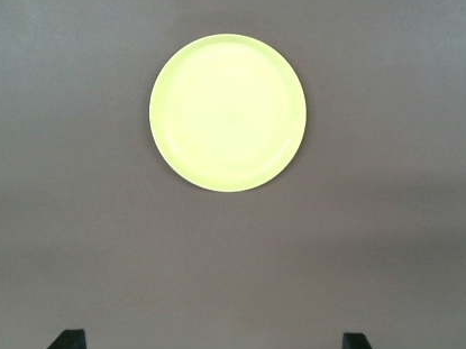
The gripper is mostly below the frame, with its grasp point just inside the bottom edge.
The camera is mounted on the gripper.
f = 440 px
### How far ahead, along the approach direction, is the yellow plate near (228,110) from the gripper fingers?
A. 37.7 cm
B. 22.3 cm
A

